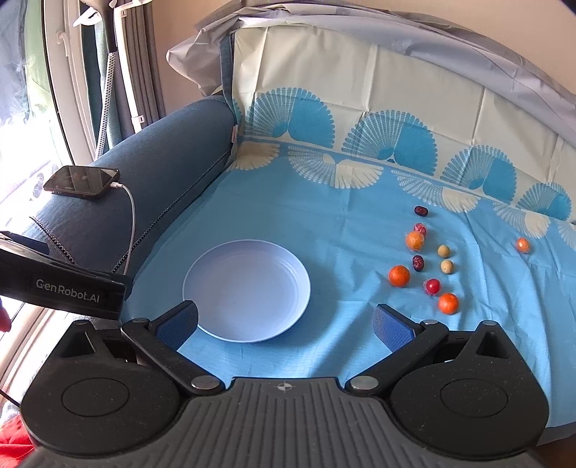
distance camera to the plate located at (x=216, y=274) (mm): 435
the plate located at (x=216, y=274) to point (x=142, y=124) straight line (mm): 705
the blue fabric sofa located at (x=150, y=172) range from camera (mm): 458
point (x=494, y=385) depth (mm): 45
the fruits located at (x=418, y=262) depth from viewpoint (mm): 454
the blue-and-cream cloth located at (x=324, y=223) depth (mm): 552
